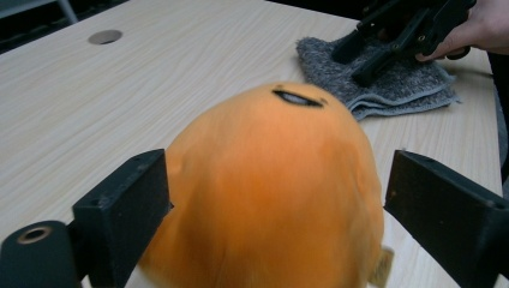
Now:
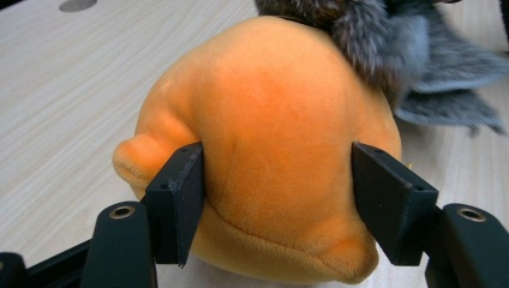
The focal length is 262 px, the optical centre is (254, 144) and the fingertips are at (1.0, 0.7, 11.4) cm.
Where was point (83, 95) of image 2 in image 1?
[105, 126]
